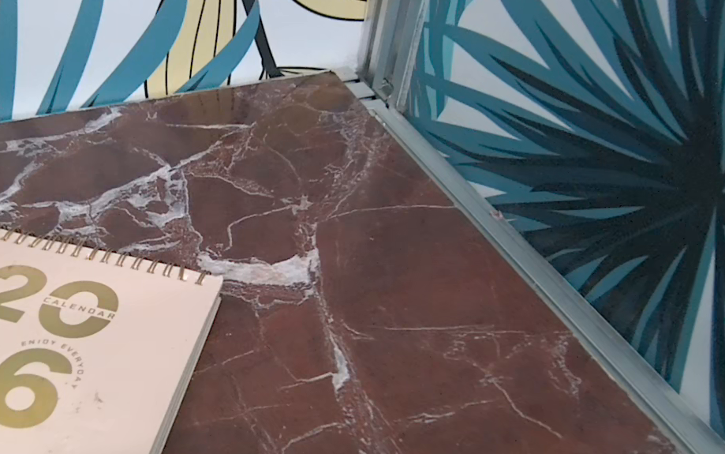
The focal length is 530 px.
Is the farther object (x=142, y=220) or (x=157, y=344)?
(x=142, y=220)

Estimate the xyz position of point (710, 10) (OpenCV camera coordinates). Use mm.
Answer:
(143, -85, 311)

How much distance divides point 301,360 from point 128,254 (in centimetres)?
11.3

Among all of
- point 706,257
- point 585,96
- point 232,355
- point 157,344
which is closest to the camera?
point 157,344

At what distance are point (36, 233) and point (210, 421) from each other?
0.513ft

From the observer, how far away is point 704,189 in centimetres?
32.1

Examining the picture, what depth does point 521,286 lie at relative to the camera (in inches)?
12.17

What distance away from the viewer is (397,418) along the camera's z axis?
0.760 ft

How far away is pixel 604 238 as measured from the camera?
0.37 m

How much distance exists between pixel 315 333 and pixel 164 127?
20.1 centimetres

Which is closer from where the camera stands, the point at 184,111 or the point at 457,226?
the point at 457,226

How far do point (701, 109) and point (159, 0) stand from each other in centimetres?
33.3

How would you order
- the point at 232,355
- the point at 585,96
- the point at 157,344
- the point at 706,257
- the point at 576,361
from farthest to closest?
the point at 585,96
the point at 706,257
the point at 576,361
the point at 232,355
the point at 157,344

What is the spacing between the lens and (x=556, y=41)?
38.3 cm

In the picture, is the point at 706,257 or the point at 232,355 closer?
the point at 232,355

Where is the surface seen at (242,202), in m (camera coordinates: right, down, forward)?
(-0.074, -0.014, 0.322)

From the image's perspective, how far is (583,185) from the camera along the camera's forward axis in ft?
1.24

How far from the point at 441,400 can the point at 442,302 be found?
5.6 cm

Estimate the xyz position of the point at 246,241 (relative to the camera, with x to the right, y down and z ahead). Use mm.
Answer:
(-66, 7, 297)

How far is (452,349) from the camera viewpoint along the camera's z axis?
0.27 metres

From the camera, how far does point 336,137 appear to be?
0.39 meters

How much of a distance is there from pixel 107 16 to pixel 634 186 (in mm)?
355

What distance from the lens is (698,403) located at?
0.33 m
